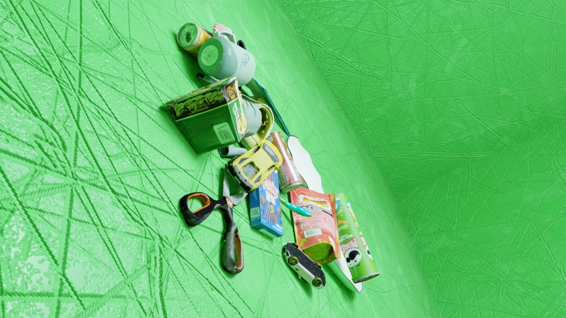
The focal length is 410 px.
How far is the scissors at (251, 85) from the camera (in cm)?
84.1
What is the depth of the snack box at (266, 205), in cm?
81.7
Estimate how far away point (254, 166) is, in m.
0.76
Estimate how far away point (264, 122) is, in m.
0.91
